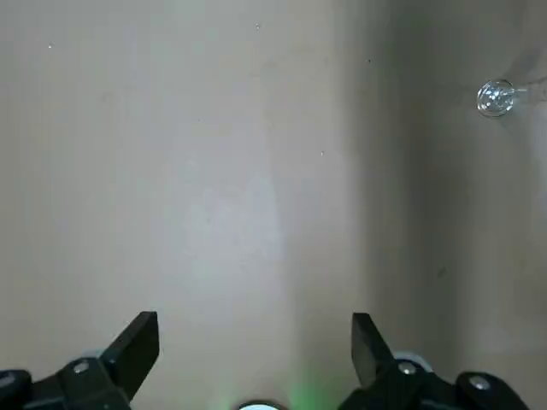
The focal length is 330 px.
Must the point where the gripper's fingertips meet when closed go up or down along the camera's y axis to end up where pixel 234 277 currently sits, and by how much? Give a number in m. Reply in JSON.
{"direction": "down", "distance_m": 0.079}

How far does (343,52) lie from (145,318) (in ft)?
1.736

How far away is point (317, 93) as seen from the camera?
553mm

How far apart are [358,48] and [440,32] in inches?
5.10

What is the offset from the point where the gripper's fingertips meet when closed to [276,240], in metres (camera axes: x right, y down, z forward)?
(0.011, 0.006, 0.460)

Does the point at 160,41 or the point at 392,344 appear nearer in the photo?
the point at 160,41

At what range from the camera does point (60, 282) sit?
0.665 m

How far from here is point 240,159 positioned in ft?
1.923

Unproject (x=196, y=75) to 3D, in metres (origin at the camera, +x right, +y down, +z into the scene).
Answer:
(-0.133, -0.227, 0.558)

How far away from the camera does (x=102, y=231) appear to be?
63.4 cm

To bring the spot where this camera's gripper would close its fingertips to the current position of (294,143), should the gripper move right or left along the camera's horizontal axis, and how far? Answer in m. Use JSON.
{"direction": "right", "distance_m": 0.042}

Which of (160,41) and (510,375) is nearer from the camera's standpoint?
(160,41)

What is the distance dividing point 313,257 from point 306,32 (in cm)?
38.7

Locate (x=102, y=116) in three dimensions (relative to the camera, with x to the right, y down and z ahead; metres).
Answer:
(-0.305, -0.165, 0.584)

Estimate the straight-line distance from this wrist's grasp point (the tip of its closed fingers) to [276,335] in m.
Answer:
0.545

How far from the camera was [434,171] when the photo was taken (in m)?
0.570

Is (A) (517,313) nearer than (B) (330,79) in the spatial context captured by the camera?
No

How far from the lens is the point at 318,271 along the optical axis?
2.052 ft

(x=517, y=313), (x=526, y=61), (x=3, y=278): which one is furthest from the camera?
(x=3, y=278)

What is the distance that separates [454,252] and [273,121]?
15.82 inches

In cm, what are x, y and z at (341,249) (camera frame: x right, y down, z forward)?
(12.3, 7.4, 61.3)

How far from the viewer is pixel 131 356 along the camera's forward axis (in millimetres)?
115

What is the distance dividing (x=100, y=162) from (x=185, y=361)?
0.435m

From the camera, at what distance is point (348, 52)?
53.5 cm

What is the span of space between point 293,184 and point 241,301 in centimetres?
25.3

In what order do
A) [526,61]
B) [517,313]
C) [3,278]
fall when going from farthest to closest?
1. [3,278]
2. [517,313]
3. [526,61]

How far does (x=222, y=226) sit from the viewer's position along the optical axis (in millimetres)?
617
